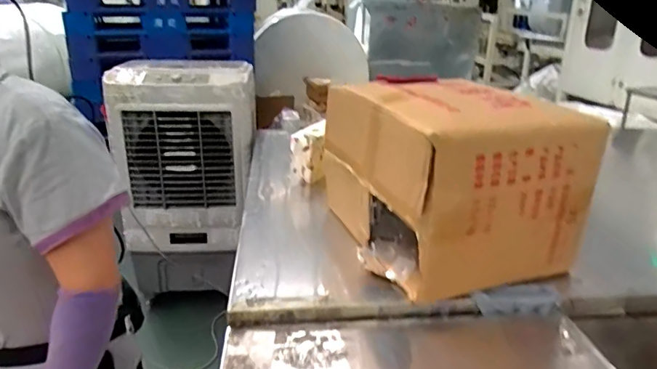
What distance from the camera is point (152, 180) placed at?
2061 mm

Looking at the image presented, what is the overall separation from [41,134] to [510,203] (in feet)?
2.680

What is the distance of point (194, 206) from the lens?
6.875 ft

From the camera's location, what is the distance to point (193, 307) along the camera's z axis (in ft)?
7.793

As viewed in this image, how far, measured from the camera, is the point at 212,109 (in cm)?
196.8

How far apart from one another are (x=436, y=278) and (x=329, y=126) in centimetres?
52.9

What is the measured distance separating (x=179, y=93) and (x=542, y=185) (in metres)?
1.470

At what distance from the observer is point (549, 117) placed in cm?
93.6

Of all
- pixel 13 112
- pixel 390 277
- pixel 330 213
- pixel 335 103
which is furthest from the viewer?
pixel 330 213

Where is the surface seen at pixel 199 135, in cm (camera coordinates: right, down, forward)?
(-54.1, -20.6, 197.2)

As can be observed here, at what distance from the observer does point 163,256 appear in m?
2.203

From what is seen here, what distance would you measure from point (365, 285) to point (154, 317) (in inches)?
65.07

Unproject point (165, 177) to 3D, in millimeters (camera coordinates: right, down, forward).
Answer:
(-716, -30, 2063)

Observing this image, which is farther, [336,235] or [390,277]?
[336,235]

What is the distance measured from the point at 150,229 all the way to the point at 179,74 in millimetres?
700

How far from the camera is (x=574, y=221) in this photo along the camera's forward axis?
1.022 meters

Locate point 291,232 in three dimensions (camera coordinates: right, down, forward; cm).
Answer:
(-12.9, 17.0, 165.7)

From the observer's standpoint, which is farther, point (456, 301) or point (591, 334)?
point (591, 334)

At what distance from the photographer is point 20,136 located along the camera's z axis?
0.604 metres

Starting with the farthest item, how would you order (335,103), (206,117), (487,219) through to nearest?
(206,117) > (335,103) > (487,219)

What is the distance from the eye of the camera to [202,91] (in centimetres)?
194.6

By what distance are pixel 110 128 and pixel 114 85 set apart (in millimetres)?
209

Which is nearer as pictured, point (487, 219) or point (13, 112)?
point (13, 112)
